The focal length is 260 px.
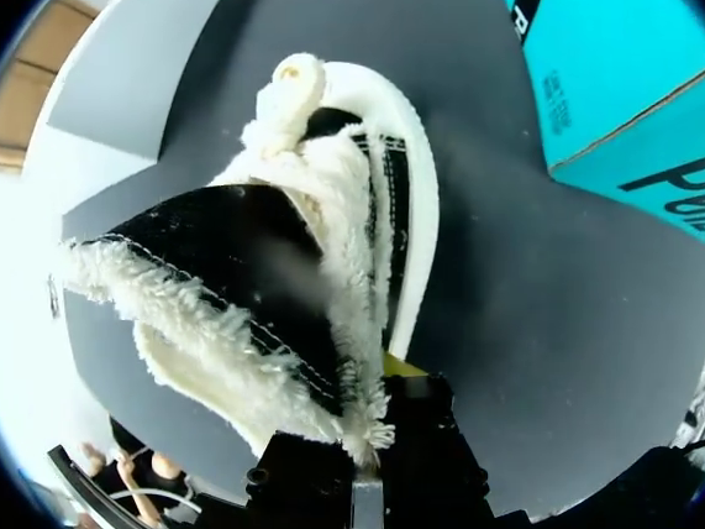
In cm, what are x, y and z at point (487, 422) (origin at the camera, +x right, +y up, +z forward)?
(9.5, -11.5, 14.6)

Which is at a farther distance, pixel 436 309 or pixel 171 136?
pixel 171 136

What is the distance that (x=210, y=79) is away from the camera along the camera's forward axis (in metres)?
0.18

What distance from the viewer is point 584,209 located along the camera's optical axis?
12.8cm

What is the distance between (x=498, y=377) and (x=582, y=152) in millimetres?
149

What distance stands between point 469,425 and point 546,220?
0.499 feet

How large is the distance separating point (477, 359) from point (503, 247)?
0.239 ft

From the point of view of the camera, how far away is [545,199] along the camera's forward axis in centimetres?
13.5

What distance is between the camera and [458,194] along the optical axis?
147 mm

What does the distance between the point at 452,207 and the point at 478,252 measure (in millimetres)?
32

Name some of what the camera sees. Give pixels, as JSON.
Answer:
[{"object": "shoe", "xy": [333, 200]}]

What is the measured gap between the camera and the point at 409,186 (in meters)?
0.12

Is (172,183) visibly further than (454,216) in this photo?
Yes

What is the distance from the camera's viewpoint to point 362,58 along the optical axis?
155 millimetres

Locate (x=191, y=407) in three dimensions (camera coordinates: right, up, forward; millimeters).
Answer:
(-161, -141, 195)

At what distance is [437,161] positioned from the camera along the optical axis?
149 mm

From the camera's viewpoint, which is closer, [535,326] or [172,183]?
[535,326]

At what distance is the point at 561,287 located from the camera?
5.30 inches
